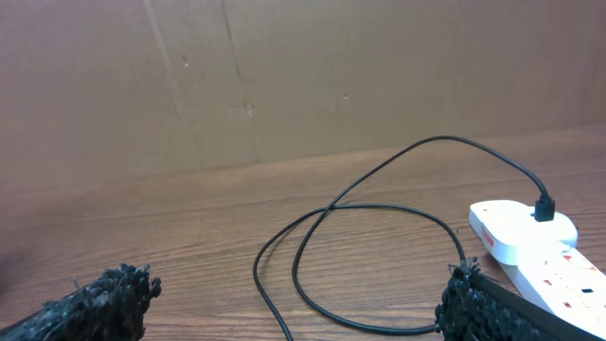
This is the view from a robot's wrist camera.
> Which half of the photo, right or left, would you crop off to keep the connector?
left
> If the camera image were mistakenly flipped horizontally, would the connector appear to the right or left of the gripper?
left
